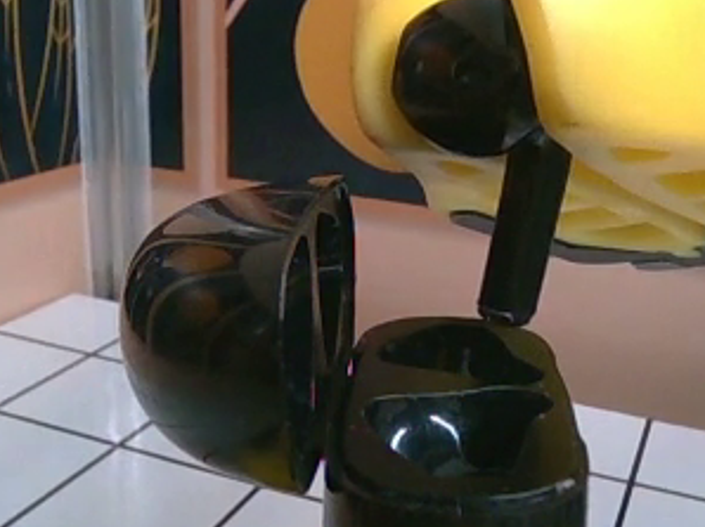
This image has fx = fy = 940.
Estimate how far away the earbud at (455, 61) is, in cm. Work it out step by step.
Physical size ≈ 1.5 cm
Opposite edges: (444, 0), (474, 158)
Size in the image = √((474 - 444)² + (158 - 0)²) = 161 px
Distance = focal length × physical size / size in the image = 940 × 1.5 / 161 = 8.8 cm
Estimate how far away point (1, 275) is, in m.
0.738
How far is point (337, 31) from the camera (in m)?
0.737
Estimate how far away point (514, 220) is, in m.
0.095
